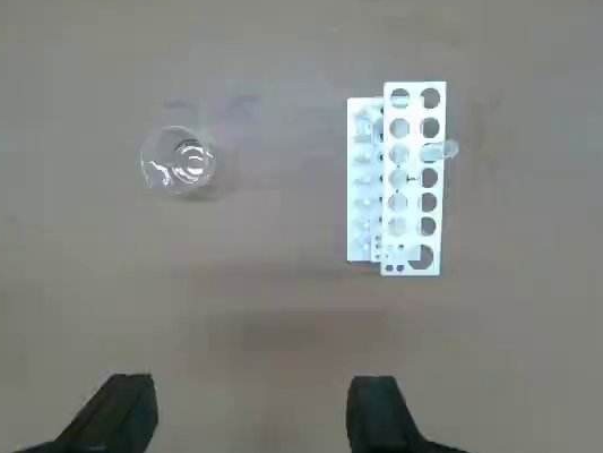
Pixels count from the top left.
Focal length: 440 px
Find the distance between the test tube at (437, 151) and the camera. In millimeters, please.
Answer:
502 mm from the camera.
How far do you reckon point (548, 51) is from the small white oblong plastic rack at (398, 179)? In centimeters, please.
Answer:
Close to 28.8 cm.
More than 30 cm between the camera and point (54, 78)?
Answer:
yes
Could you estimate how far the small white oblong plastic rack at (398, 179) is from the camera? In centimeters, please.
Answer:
Somewhere near 50.8 cm.
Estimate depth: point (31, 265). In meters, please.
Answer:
It's roughly 0.599 m from the lens.
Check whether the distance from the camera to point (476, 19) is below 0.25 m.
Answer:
no
